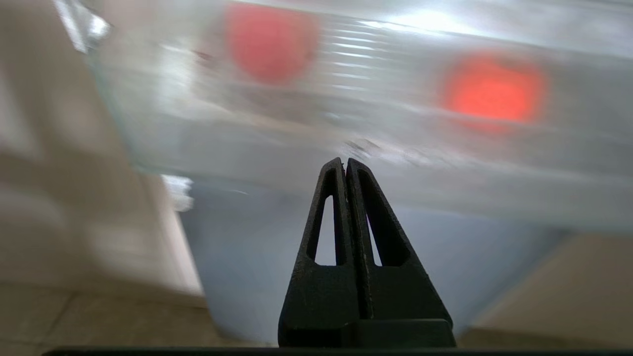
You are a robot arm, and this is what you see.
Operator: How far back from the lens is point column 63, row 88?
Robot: 46.7 centimetres
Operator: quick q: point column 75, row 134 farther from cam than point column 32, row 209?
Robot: no
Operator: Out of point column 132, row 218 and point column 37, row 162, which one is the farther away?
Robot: point column 132, row 218
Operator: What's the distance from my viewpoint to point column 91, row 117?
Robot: 50.6 centimetres
